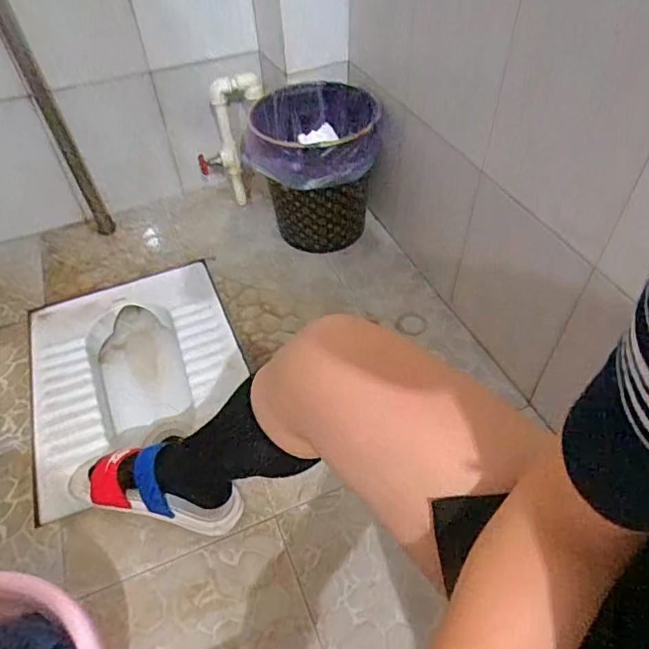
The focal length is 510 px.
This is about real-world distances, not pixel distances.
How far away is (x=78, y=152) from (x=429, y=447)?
1.057m

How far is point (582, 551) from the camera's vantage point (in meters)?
0.319

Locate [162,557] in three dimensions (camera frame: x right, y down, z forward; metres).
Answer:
(-0.230, 0.331, 0.724)

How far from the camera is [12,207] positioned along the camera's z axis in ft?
3.836

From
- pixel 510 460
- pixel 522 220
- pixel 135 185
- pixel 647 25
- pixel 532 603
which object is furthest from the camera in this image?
pixel 135 185

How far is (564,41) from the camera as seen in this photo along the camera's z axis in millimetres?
521

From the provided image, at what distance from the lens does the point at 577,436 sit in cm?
32.3

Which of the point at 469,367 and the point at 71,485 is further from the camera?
the point at 469,367

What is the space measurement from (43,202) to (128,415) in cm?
56.3

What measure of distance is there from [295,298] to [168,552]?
0.510m

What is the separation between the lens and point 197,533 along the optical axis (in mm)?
736

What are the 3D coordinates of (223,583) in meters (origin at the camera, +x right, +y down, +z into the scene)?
(-0.137, 0.353, 0.694)

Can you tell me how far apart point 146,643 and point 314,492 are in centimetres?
28.8

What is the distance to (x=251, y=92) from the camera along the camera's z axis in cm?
108.1

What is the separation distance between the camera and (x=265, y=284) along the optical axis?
3.465ft

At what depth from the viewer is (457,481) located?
409mm

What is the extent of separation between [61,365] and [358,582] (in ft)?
2.170

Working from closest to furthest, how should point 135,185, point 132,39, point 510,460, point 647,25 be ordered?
point 510,460
point 647,25
point 132,39
point 135,185

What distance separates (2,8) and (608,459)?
1.154 metres

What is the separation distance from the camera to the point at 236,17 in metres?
1.124

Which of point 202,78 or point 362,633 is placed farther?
point 202,78

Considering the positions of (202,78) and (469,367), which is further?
(202,78)

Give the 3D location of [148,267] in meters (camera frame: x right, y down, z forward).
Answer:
(-0.386, -0.126, 1.114)
